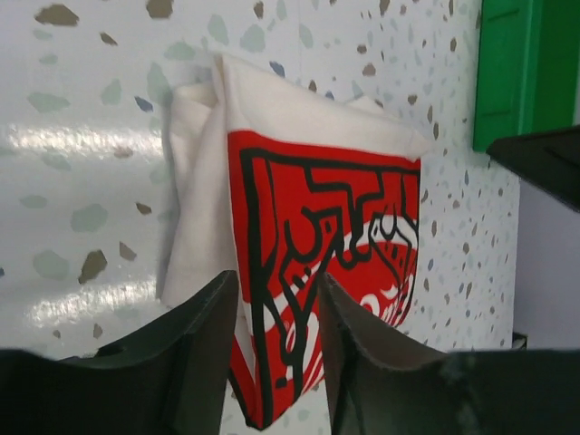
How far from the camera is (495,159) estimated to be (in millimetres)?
255

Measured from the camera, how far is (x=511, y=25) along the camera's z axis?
17.24 inches

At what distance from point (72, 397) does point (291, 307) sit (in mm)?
189

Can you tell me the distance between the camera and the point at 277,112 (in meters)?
0.244

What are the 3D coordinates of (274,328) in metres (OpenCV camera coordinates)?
(-0.013, 0.064, 0.209)

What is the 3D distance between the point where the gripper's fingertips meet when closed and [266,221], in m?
0.069

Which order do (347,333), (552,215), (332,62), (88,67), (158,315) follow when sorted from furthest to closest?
(552,215), (332,62), (158,315), (88,67), (347,333)

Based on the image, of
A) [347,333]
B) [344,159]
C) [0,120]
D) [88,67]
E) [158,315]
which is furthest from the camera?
[344,159]

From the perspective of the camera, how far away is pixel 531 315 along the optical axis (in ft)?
2.208

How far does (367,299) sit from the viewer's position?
282mm

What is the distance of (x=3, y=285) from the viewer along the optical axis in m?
0.176

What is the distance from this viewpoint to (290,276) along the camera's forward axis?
0.755ft

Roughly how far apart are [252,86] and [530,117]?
59.6 centimetres

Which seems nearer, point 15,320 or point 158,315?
point 15,320

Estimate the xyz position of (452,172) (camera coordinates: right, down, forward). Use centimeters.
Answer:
(20.5, -6.2, 45.9)

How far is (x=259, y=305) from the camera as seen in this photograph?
0.666 ft

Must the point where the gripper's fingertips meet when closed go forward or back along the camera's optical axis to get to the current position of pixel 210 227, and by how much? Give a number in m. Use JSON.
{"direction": "forward", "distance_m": 0.073}

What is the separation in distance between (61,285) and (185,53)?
6.18 inches

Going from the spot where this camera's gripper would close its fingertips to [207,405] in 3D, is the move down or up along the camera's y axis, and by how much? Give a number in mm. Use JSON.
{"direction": "down", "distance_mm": 25}

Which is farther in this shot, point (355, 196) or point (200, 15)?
point (355, 196)

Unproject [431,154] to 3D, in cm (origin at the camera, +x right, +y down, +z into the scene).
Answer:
(16.3, -7.9, 42.2)

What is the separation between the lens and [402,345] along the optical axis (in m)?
0.075

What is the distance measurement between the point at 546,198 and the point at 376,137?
0.498 meters

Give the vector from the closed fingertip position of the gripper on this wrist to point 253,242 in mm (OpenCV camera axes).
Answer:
(-17, -11, 61)

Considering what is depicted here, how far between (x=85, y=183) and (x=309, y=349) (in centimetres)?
16.8

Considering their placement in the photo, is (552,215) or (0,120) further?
(552,215)

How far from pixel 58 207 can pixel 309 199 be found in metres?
0.154
